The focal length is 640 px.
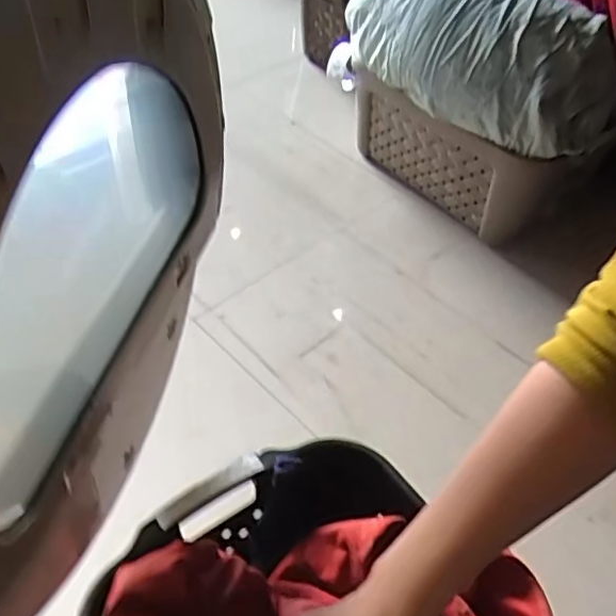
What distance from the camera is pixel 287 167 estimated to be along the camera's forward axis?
5.050 feet

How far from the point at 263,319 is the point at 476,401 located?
0.422 metres

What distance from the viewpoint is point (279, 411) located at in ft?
3.559

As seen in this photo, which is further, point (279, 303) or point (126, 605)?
point (279, 303)

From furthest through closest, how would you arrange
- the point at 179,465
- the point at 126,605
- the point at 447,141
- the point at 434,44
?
the point at 447,141
the point at 434,44
the point at 179,465
the point at 126,605

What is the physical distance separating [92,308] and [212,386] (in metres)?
0.381

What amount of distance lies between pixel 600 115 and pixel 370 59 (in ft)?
1.500

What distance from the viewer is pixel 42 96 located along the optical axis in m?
0.326

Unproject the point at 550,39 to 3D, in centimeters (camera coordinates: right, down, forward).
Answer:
(41.7, -46.1, 111.1)

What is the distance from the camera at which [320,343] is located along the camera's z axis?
1.188 m

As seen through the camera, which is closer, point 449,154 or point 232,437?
point 232,437

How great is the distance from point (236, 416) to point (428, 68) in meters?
0.728

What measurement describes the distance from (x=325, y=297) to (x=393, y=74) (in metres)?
0.465

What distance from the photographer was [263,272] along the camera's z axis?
4.234 feet

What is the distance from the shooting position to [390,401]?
1123mm

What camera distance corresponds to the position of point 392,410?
1.106 meters

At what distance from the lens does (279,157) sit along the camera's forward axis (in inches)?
60.85

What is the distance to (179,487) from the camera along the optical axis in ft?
3.339

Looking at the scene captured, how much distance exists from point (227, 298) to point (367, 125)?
576 millimetres

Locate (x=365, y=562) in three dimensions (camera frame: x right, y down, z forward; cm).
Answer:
(5.7, 25.6, 65.2)

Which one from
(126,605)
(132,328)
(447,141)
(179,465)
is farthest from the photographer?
(447,141)

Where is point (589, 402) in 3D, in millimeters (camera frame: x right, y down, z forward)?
(162, 54, 376)

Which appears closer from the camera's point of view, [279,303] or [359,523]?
[359,523]
